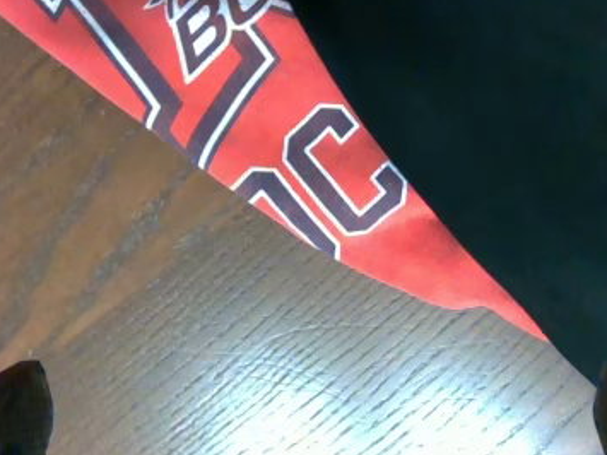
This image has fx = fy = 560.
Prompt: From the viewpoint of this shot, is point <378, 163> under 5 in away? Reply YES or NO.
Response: NO

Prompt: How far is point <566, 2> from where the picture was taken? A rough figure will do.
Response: 7 in

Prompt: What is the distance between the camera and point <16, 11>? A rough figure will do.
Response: 8 in

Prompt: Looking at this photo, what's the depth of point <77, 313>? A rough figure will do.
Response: 9 in

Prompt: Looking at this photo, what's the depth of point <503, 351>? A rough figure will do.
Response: 9 in

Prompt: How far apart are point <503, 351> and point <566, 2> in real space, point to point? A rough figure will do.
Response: 5 in

